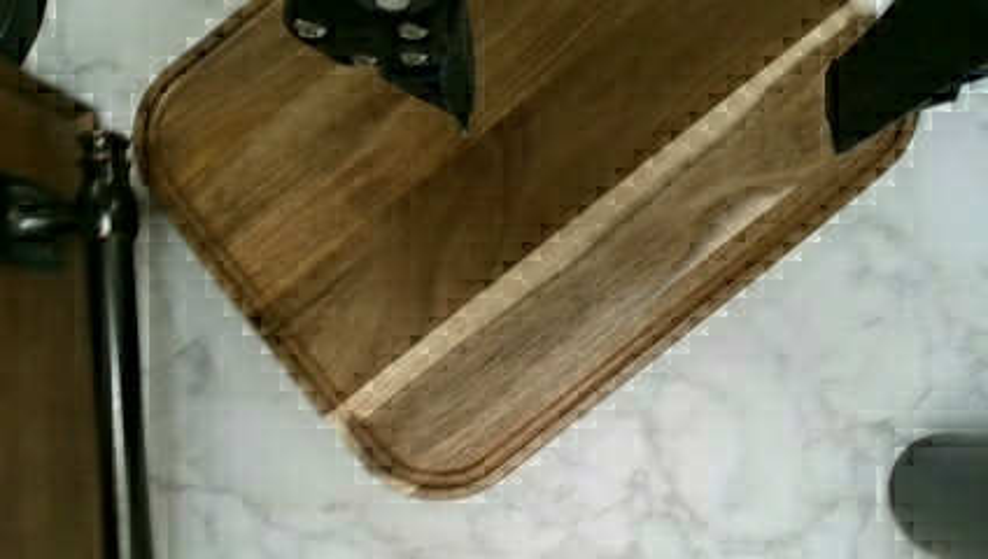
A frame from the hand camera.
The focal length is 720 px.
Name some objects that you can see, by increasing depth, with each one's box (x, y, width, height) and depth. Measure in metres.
- dark gray cylindrical object: [888, 433, 100, 126], 0.360 m
- wooden cutting board: [135, 0, 776, 498], 0.409 m

